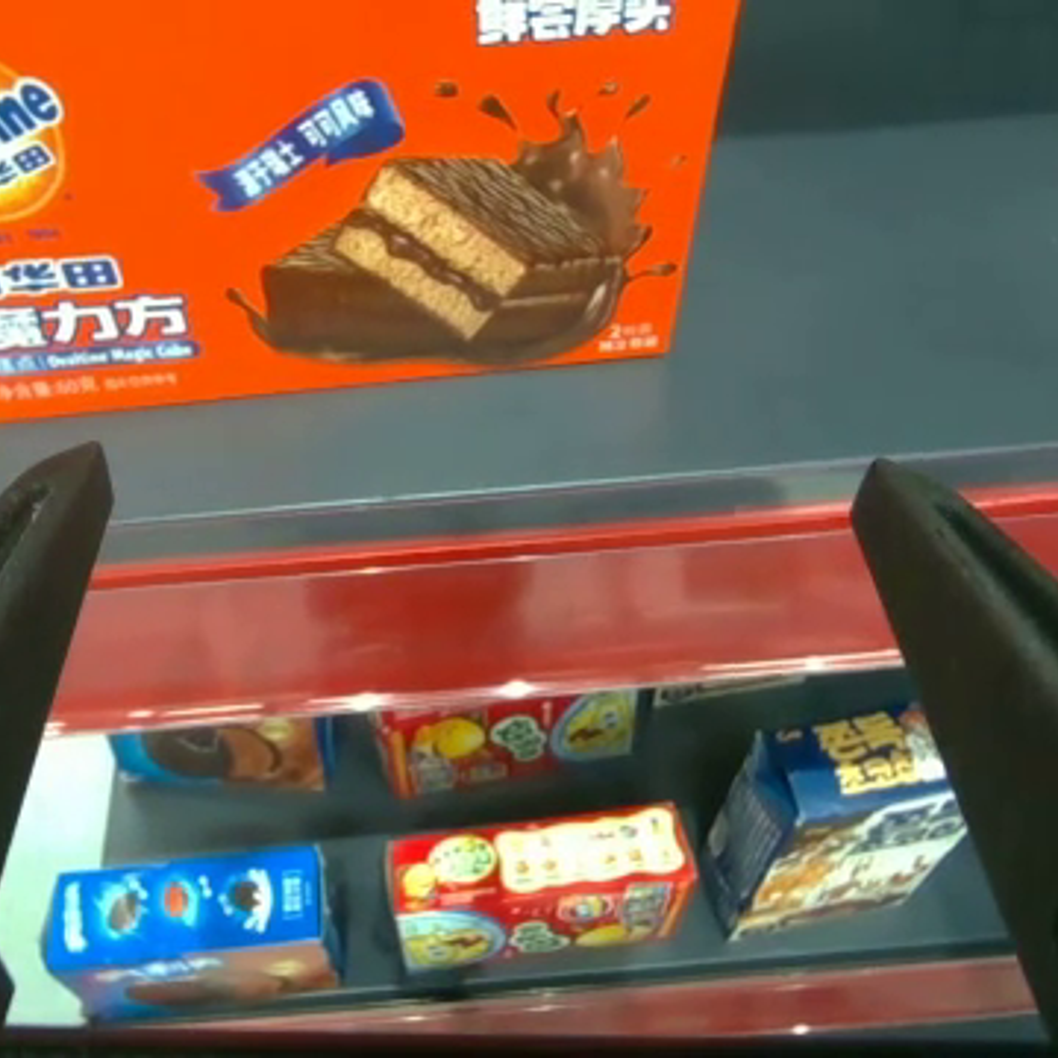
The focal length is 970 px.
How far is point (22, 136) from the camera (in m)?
0.17
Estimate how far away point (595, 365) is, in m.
0.22
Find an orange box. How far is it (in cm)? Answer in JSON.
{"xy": [186, 201], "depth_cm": 18.4}
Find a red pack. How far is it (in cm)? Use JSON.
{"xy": [454, 747], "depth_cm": 53.9}
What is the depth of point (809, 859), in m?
0.43
